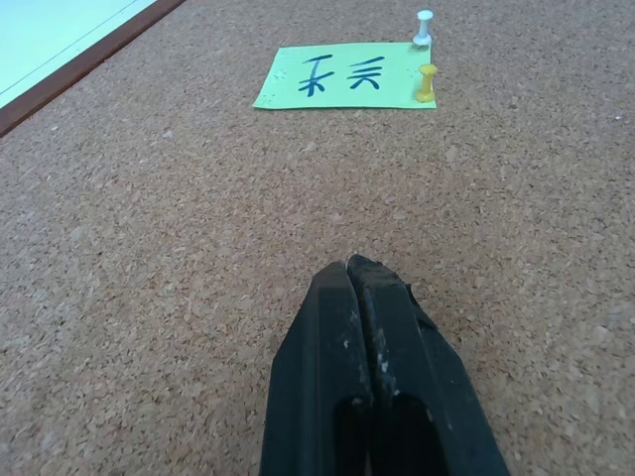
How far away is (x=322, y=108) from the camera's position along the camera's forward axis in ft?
0.513

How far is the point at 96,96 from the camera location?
185 mm

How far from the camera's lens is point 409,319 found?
69 mm

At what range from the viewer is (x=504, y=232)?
0.110 m

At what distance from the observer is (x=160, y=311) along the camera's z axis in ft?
0.356

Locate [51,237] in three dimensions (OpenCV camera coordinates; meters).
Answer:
(-0.092, -0.001, 0.131)

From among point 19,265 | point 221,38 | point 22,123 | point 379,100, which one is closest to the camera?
point 19,265

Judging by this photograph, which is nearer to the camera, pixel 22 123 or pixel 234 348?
pixel 234 348

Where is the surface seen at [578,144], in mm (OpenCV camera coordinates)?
(87, -32, 127)

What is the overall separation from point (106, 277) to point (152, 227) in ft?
0.069

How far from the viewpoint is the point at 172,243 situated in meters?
0.123

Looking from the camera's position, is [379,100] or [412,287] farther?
[379,100]

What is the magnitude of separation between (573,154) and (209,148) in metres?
0.128

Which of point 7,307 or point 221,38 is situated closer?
point 7,307

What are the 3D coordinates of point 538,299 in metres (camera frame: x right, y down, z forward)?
(0.055, 0.015, 0.097)

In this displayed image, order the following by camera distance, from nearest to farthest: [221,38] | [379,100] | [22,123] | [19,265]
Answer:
[19,265] → [379,100] → [22,123] → [221,38]

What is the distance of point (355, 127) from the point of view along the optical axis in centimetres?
14.7

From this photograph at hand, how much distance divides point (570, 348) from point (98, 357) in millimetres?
118

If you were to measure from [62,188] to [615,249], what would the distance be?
0.606 ft

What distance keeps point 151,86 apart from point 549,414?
19.9 centimetres

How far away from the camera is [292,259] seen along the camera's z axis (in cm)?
11.4

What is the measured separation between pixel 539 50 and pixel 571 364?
13.8cm

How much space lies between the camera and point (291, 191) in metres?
0.130
